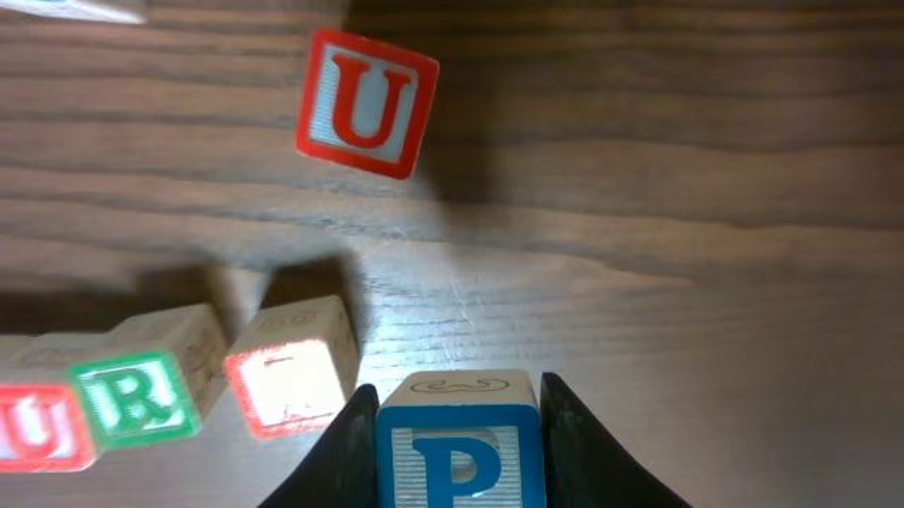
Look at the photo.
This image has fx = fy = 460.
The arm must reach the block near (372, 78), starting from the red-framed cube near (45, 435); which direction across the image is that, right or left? Right.
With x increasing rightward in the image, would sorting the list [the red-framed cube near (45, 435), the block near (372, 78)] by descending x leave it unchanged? No.
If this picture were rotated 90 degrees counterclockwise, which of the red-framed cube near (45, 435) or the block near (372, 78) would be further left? The block.
